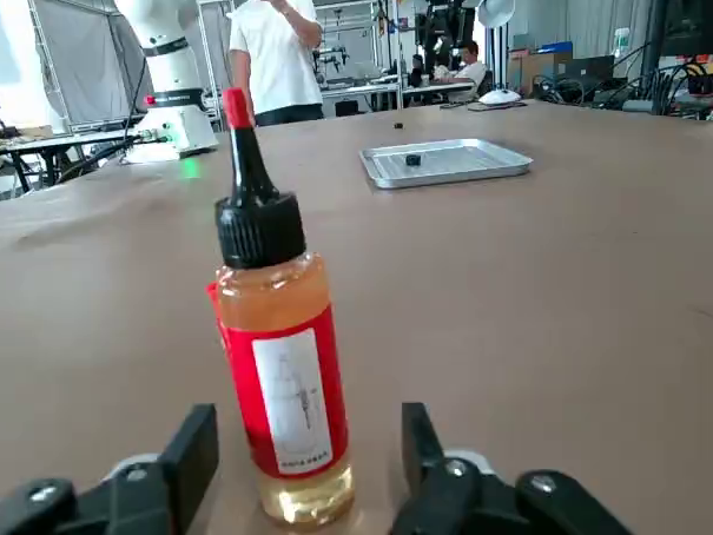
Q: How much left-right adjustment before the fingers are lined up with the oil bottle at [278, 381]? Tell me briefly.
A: Best guess: 0.7 cm left.
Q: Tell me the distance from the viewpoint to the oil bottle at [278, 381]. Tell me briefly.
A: About 12.1 cm from the camera.
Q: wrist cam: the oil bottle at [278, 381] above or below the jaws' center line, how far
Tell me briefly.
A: 2.5 cm up in the wrist view.
